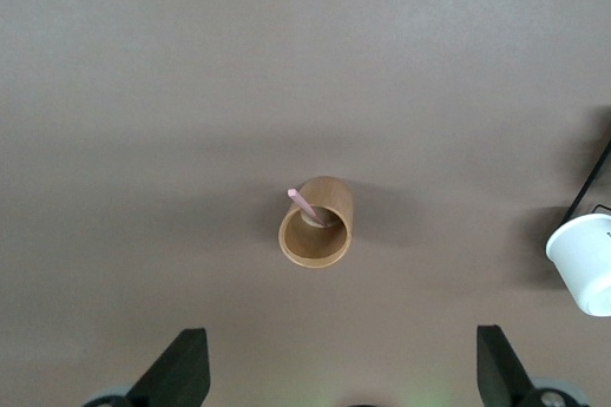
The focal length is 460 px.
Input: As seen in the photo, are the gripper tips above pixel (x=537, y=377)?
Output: Yes
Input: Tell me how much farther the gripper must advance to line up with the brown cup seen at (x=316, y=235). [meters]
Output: Approx. 0.437 meters
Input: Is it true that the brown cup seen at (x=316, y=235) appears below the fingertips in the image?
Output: No
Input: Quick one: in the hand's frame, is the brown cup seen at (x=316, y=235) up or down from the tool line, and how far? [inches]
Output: Down by 3.3 inches
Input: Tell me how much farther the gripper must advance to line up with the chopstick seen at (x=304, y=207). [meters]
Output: Approx. 0.347 meters
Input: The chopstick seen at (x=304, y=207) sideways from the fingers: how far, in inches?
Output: Left by 2.5 inches
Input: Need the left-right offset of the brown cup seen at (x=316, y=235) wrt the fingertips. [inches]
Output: Left by 2.4 inches
